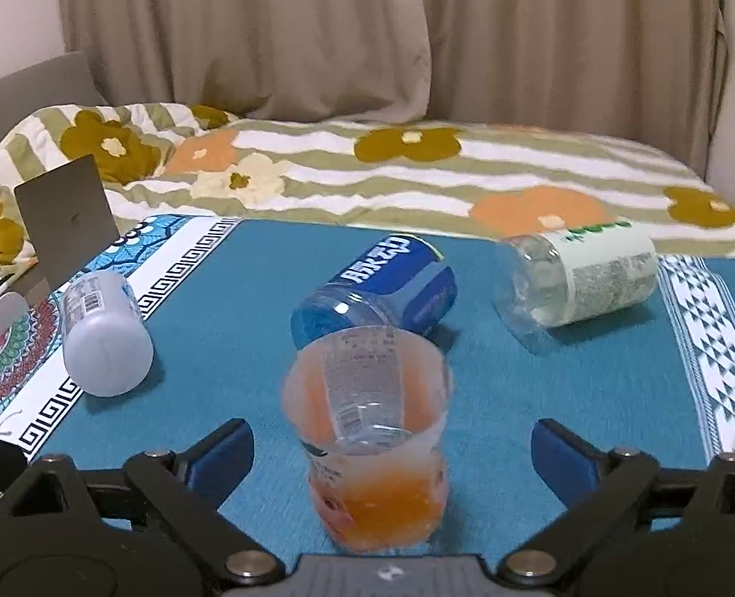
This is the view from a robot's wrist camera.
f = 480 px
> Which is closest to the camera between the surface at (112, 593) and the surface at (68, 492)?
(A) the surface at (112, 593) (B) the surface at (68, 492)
(A)
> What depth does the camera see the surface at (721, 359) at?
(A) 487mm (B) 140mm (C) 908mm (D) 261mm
(D)
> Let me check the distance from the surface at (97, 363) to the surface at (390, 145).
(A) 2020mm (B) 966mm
(B)
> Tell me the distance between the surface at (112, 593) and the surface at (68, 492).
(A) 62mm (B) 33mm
(B)
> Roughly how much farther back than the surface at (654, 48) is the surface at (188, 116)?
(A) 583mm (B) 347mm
(B)
